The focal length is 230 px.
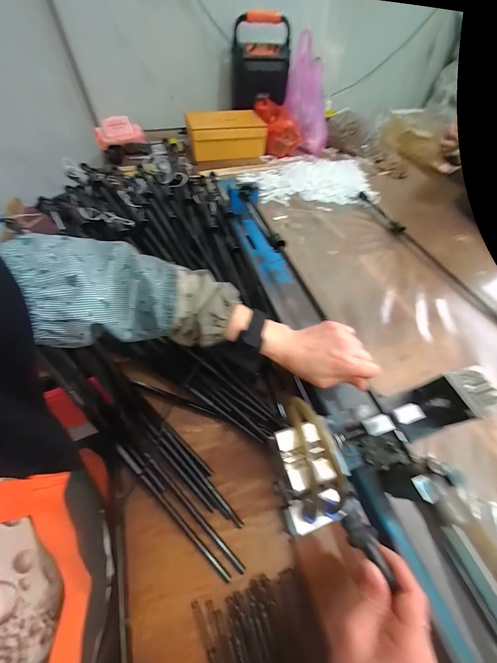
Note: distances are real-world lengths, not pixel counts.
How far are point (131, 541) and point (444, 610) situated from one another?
1.310 feet

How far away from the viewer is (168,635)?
0.842 feet

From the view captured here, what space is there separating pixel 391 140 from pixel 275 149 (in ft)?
2.128

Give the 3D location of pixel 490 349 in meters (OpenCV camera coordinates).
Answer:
(0.507, 0.037, 0.484)

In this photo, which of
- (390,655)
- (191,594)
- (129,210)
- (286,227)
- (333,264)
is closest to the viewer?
(390,655)

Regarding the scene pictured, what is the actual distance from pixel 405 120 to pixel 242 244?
1243 millimetres

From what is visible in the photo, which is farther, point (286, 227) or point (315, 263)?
point (286, 227)

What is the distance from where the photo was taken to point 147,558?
0.290 m

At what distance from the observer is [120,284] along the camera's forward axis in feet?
0.740

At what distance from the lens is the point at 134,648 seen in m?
0.251

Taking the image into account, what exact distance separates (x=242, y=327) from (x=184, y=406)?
0.188 meters

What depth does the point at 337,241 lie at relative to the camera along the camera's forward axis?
0.644 m

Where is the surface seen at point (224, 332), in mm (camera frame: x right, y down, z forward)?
(-30, 1, 286)

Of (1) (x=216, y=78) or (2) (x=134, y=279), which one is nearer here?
(2) (x=134, y=279)

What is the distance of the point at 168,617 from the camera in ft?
0.864

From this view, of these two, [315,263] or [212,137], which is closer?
[315,263]

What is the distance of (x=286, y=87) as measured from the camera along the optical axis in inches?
34.16

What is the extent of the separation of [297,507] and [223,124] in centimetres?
109.3

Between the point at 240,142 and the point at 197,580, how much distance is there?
116.9 centimetres

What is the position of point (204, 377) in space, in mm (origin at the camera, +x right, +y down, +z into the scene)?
(-71, 74, 375)

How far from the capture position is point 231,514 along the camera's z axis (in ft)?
1.019

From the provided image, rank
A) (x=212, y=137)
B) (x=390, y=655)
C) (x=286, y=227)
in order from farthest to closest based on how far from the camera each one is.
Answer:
1. (x=212, y=137)
2. (x=286, y=227)
3. (x=390, y=655)

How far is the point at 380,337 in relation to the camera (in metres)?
0.480
